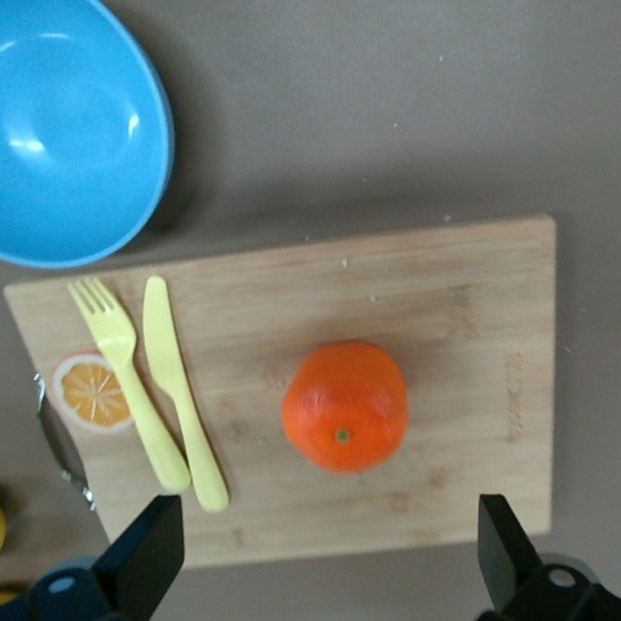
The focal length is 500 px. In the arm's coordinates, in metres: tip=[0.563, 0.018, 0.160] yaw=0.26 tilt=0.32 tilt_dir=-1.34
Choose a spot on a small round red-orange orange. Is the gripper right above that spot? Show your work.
Small round red-orange orange: pixel (344, 405)
Where the gripper would land: (348, 316)
Gap right in the image ≈ 0.000 m
Gap up in the image ≈ -0.027 m
Image right, in the arm's axes = (cos(yaw), sin(yaw)) = (cos(0.26), sin(0.26)) = (0.966, 0.257)
Image up, in the arm's axes = (-sin(yaw), cos(yaw)) = (-0.257, 0.966)
Move = gap right × image right + gap up × image up = 0.000 × (0.966, 0.257) + (-0.027) × (-0.257, 0.966) = (0.007, -0.026) m
New position = tip + move = (0.563, 0.018) + (0.007, -0.026) = (0.570, -0.008) m
Distance to move = √(0.007² + (-0.026)²) = 0.027 m
Lined up (within 0.02 m)? 0.027 ≥ 0.02, so no
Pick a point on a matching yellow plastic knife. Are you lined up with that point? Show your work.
Matching yellow plastic knife: pixel (183, 392)
Where the gripper would land: (348, 316)
Gap right in the image ≈ -0.107 m
Gap up in the image ≈ -0.049 m
Image right, in the arm's axes = (cos(yaw), sin(yaw)) = (cos(0.26), sin(0.26)) = (0.966, 0.257)
Image up, in the arm's axes = (-sin(yaw), cos(yaw)) = (-0.257, 0.966)
Move = gap right × image right + gap up × image up = -0.107 × (0.966, 0.257) + (-0.049) × (-0.257, 0.966) = (-0.091, -0.075) m
New position = tip + move = (0.563, 0.018) + (-0.091, -0.075) = (0.472, -0.057) m
Distance to move = √((-0.091)² + (-0.075)²) = 0.118 m
Lined up (within 0.02 m)? 0.118 ≥ 0.02, so no
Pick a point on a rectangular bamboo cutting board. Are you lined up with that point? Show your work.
Rectangular bamboo cutting board: pixel (463, 324)
Where the gripper would land: (348, 316)
Gap right in the image ≈ 0.072 m
Gap up in the image ≈ -0.007 m
Image right, in the arm's axes = (cos(yaw), sin(yaw)) = (cos(0.26), sin(0.26)) = (0.966, 0.257)
Image up, in the arm's axes = (-sin(yaw), cos(yaw)) = (-0.257, 0.966)
Move = gap right × image right + gap up × image up = 0.072 × (0.966, 0.257) + (-0.007) × (-0.257, 0.966) = (0.071, 0.012) m
New position = tip + move = (0.563, 0.018) + (0.071, 0.012) = (0.634, 0.030) m
Distance to move = √(0.071² + 0.012²) = 0.072 m
Lined up (within 0.02 m)? 0.072 ≥ 0.02, so no
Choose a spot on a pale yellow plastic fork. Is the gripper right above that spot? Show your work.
Pale yellow plastic fork: pixel (124, 382)
Where the gripper would land: (348, 316)
Gap right in the image ≈ -0.142 m
Gap up in the image ≈ -0.039 m
Image right, in the arm's axes = (cos(yaw), sin(yaw)) = (cos(0.26), sin(0.26)) = (0.966, 0.257)
Image up, in the arm's axes = (-sin(yaw), cos(yaw)) = (-0.257, 0.966)
Move = gap right × image right + gap up × image up = -0.142 × (0.966, 0.257) + (-0.039) × (-0.257, 0.966) = (-0.127, -0.074) m
New position = tip + move = (0.563, 0.018) + (-0.127, -0.074) = (0.436, -0.056) m
Distance to move = √((-0.127)² + (-0.074)²) = 0.147 m
Lined up (within 0.02 m)? 0.147 ≥ 0.02, so no
